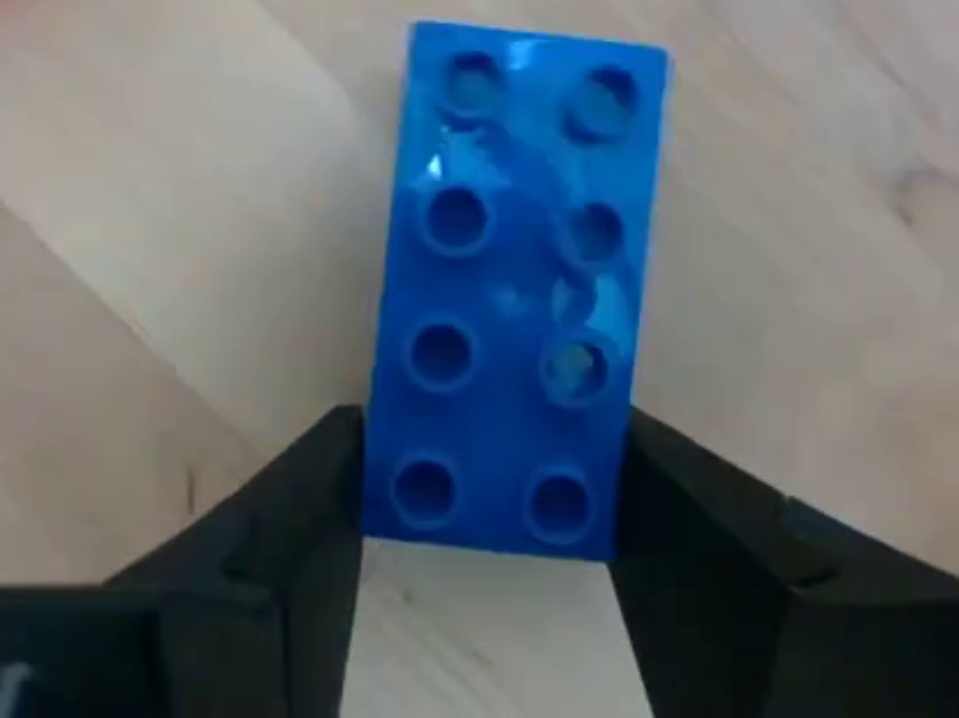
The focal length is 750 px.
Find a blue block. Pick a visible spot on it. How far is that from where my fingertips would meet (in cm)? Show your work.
Where the fingertips would meet: pixel (475, 431), depth ≈ 10.9 cm
Blue block: pixel (529, 140), depth ≈ 8.8 cm
Ahead = object depth - fingertip depth = 8.8 - 10.9 = -2.1 cm
Right of the fingertips ≈ 0.4 cm
Down from the fingertips ≈ -3.8 cm
Distance = √(ahead² + right² + down²) = √((-2.1)² + 0.4² + (-3.8)²) = 4.4 cm
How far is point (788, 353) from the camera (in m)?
0.114
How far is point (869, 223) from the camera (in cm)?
11.4
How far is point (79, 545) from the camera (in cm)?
10.7
